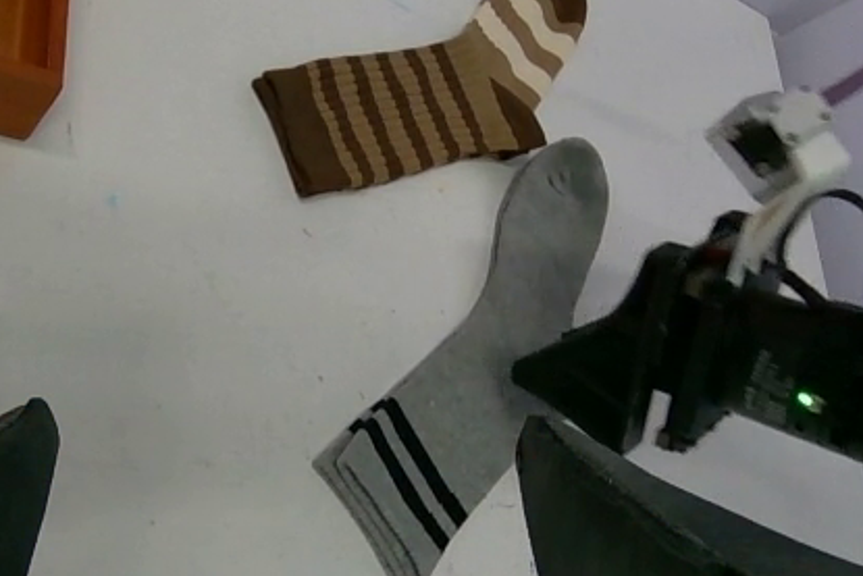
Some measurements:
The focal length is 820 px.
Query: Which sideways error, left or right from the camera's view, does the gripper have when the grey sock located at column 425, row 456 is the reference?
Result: left
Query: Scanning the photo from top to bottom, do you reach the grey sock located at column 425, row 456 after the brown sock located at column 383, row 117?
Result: yes
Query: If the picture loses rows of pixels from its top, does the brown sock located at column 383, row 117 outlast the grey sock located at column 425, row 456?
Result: no
